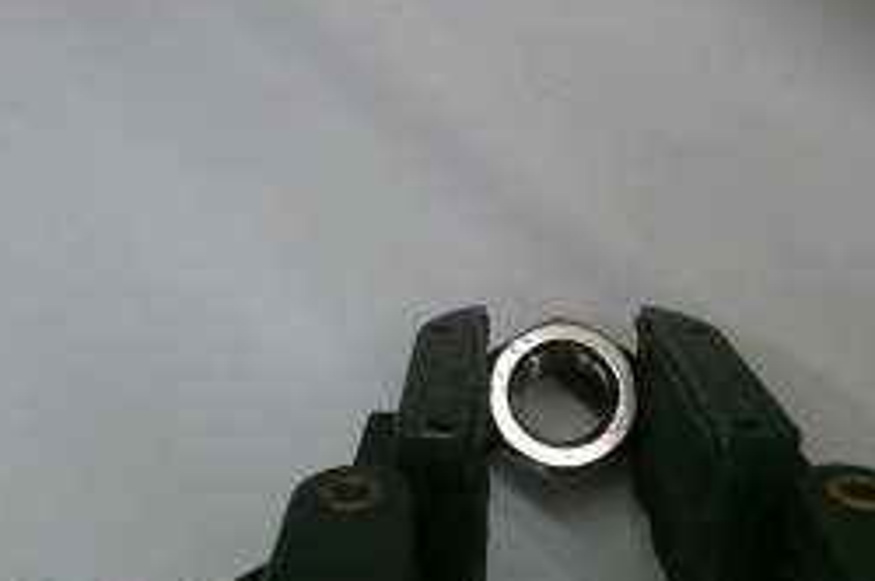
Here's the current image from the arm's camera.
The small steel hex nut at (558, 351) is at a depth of 9.6 centimeters.
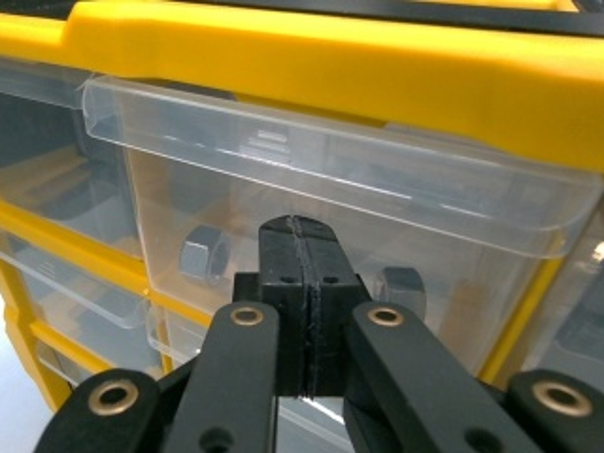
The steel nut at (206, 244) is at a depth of 13.8 centimeters.
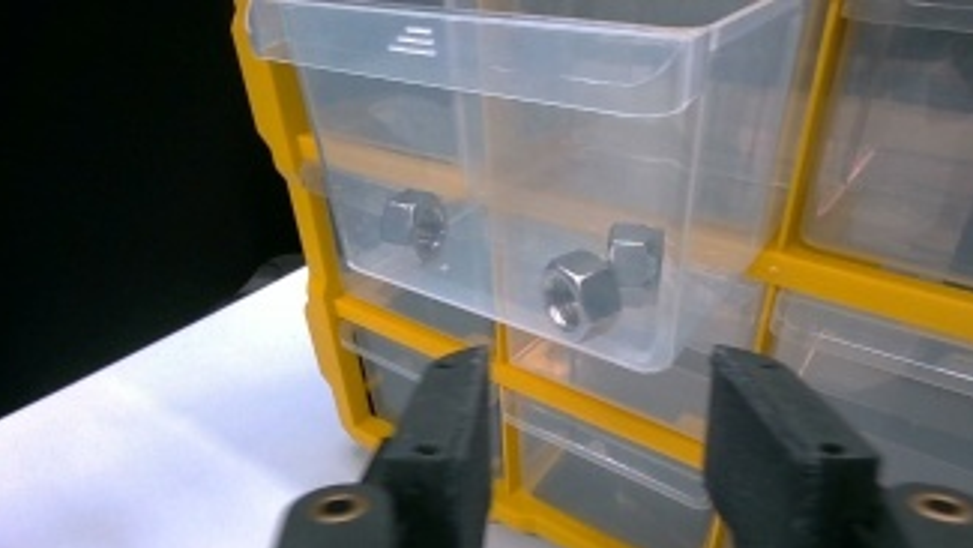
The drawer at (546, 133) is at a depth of 14.2 centimeters.
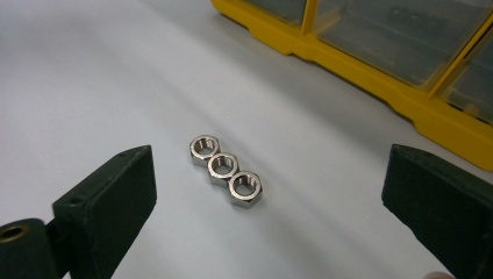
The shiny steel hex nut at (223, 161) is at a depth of 17.9 centimeters.
